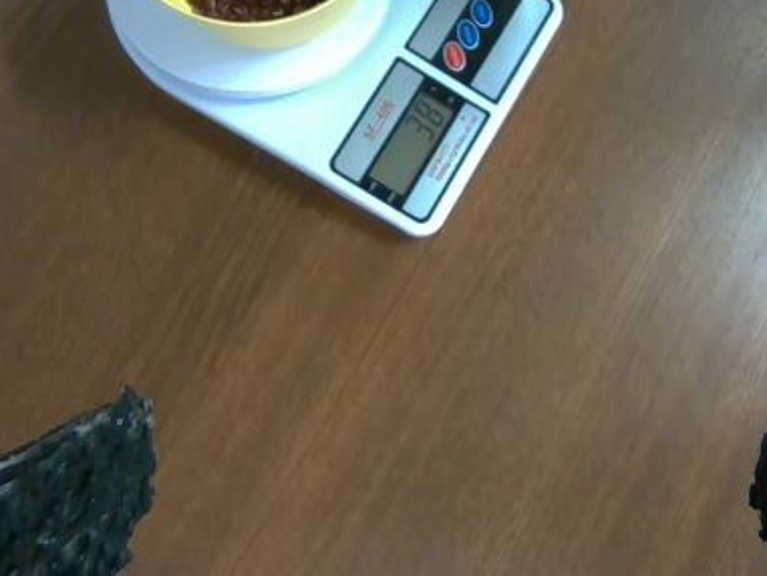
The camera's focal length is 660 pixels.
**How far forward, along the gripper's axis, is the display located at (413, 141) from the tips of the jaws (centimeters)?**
23.9 cm.

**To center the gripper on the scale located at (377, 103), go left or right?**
Left.

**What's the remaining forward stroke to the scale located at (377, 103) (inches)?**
9.7 in.

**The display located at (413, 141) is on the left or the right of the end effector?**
Left.

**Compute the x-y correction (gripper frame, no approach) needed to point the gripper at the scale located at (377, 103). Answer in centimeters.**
Left: 4.4 cm, down: 2.2 cm.

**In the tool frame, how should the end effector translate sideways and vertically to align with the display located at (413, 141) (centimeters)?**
Left: 2.6 cm, down: 3.9 cm.

